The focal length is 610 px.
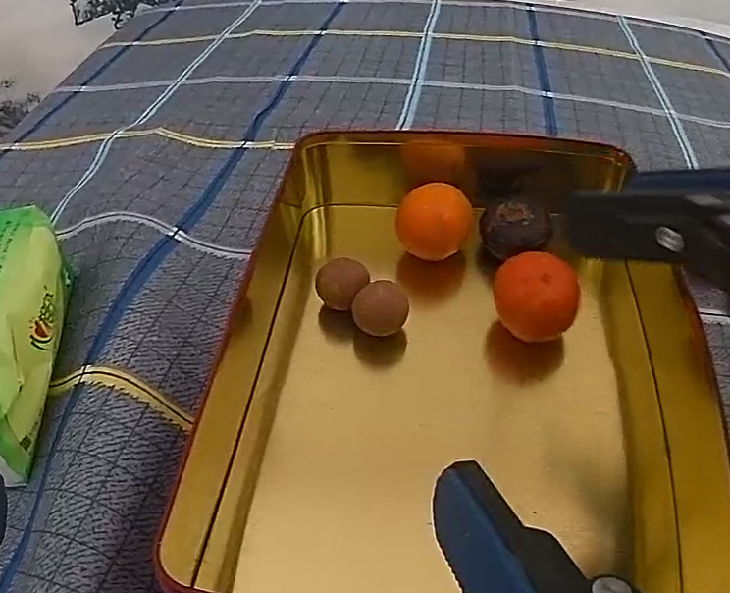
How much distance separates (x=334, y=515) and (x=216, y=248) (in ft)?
0.547

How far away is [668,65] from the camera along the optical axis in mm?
490

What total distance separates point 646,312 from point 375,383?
132 millimetres

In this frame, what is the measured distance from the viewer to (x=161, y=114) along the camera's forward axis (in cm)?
44.5

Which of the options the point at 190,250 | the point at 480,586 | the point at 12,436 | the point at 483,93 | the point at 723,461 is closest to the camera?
the point at 480,586

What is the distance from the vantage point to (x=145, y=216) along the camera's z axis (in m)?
0.319

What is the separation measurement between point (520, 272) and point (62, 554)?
208 mm

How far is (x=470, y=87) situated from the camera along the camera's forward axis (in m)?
0.449

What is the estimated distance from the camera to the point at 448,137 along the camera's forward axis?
30.2 cm

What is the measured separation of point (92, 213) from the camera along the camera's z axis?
0.333m

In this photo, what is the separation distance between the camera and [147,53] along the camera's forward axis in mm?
551

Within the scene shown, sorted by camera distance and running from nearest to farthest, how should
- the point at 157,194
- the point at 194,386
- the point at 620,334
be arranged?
1. the point at 194,386
2. the point at 620,334
3. the point at 157,194

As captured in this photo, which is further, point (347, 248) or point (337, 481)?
point (347, 248)

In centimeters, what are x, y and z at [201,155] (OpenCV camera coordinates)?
(-10.8, -9.6, 38.9)

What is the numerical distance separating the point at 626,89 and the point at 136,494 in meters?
0.460

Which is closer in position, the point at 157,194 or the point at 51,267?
the point at 51,267

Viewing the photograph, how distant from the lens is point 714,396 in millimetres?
183

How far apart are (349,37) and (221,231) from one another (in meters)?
0.299

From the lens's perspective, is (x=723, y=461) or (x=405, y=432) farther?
(x=405, y=432)

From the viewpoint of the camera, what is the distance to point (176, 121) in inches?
16.72

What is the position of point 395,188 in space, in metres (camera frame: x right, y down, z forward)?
(0.018, -0.059, 0.329)

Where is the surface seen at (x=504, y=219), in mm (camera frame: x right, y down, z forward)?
(70, -37, 293)

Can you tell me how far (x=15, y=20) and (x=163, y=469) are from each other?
0.854 metres
